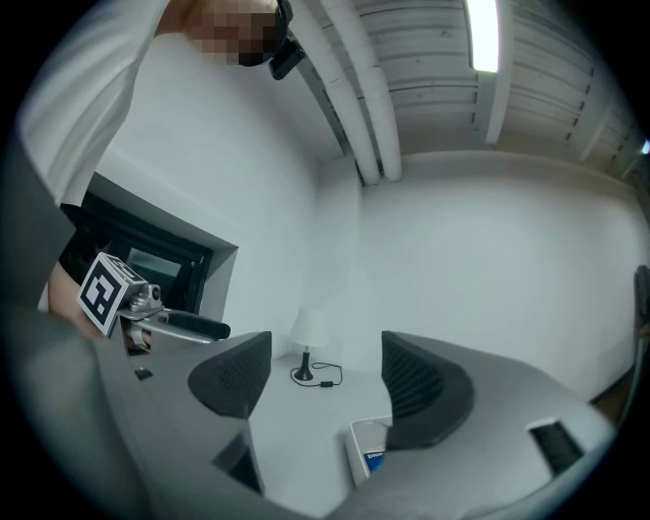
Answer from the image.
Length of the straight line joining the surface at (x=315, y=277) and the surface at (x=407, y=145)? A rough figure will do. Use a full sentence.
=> The distance from the surface at (x=315, y=277) to the surface at (x=407, y=145) is 1641 mm.
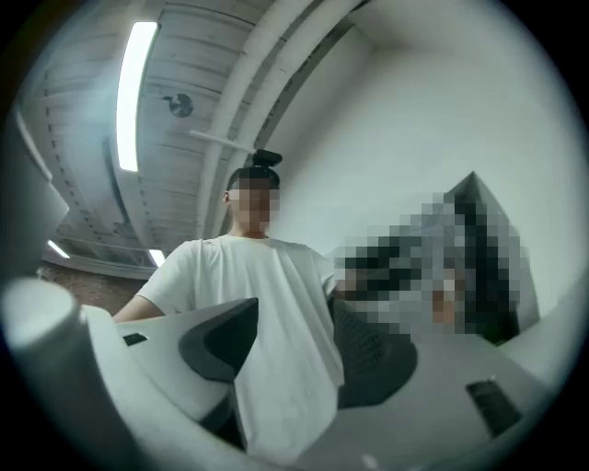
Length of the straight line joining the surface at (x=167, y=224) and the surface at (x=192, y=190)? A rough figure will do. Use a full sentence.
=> The distance from the surface at (x=167, y=224) to the surface at (x=192, y=190) is 976 mm.
